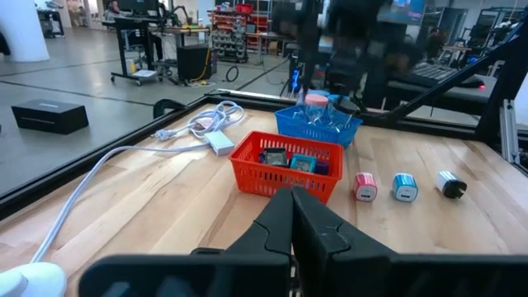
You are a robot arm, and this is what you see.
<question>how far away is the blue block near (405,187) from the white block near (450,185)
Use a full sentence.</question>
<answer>As the crow flies, the white block near (450,185) to the blue block near (405,187) is 0.081m.</answer>
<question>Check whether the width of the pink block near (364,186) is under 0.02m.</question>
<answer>No</answer>
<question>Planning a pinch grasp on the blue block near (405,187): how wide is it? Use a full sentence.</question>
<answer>The real-world width of the blue block near (405,187) is close to 0.033m.</answer>
